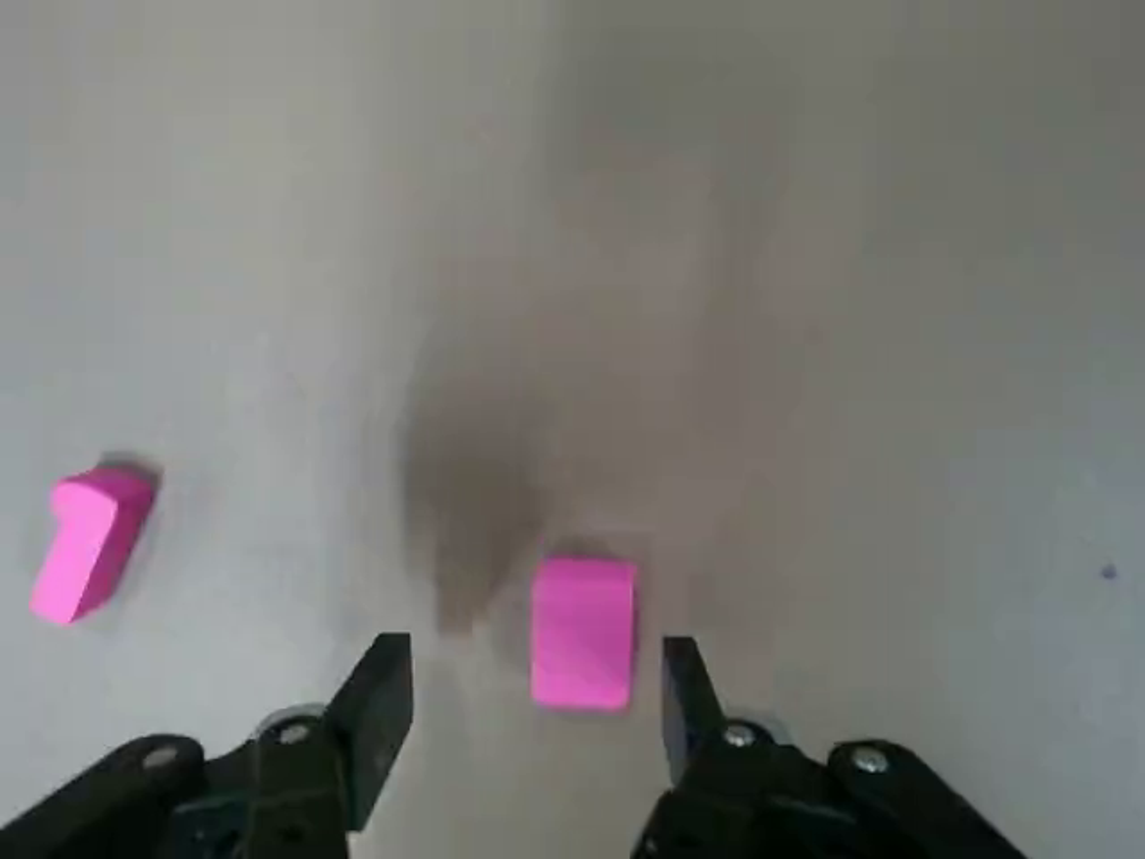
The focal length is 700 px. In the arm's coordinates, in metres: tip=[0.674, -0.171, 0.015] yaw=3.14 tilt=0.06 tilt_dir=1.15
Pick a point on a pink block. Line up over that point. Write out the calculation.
Pink block: at (582, 595)
Going straight down, the gripper lands at: (539, 664)
Error right in the image ≈ 0.010 m
Error up in the image ≈ 0.017 m
Image right, in the arm's axes = (cos(yaw), sin(yaw)) = (cos(3.14), sin(3.14)) = (-1.000, 0.002)
Image up, in the arm's axes = (-sin(yaw), cos(yaw)) = (-0.002, -1.000)
Move = error right * image right + error up * image up = 0.010 * (-1.000, 0.002) + 0.017 * (-0.002, -1.000) = (-0.010, -0.017) m
New position = tip + move = (0.674, -0.171) + (-0.010, -0.017) = (0.664, -0.188) m
Length of the move = sqrt((-0.010)^2 + (-0.017)^2) = 0.01972 m
Lined up to begin with (within 0.02 m)? 0.01972 < 0.02, so yes
